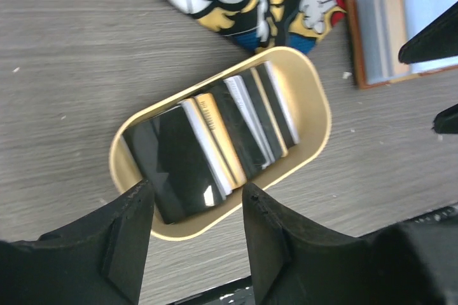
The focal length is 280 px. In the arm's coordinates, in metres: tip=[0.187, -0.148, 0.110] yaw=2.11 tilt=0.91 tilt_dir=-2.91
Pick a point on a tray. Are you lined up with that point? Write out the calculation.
Tray: pixel (296, 71)
Where the gripper would land if lowered straight down: (166, 175)
Error right in the image ≈ 0.117 m
Error up in the image ≈ 0.090 m
Image right, in the arm's axes = (cos(yaw), sin(yaw)) = (cos(2.11), sin(2.11)) = (-0.513, 0.858)
Image up, in the arm's axes = (-sin(yaw), cos(yaw)) = (-0.858, -0.513)
Move = error right * image right + error up * image up = 0.117 * (-0.513, 0.858) + 0.090 * (-0.858, -0.513) = (-0.137, 0.054) m
New position = tip + move = (0.187, -0.148) + (-0.137, 0.054) = (0.050, -0.094) m
Length of the move = sqrt((-0.137)^2 + 0.054^2) = 0.147 m
Lined up (within 0.02 m)? 0.147 >= 0.02, so no
